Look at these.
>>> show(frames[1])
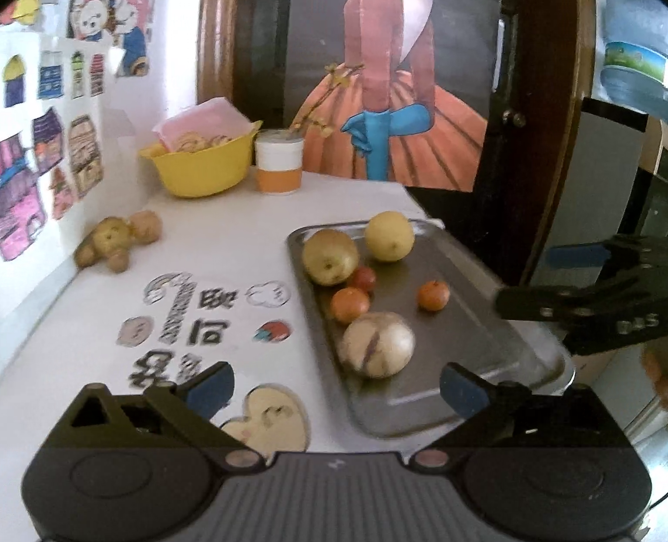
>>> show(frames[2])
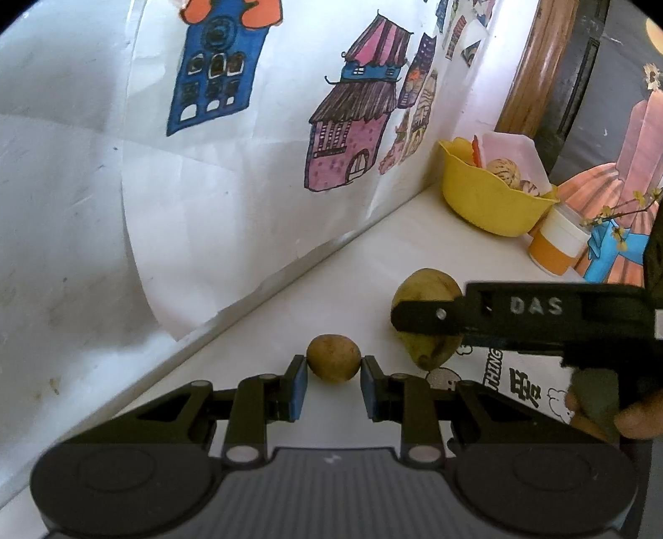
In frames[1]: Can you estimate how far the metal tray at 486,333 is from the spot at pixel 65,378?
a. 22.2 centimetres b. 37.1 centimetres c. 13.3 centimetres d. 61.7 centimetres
b.
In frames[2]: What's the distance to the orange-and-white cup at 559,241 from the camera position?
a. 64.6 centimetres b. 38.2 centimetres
b.
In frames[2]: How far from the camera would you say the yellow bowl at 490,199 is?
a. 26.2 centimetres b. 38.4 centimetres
b.
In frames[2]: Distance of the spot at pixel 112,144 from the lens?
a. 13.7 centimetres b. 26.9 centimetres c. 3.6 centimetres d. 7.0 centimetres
d.
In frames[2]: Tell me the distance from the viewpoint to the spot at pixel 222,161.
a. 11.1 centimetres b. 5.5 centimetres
a.
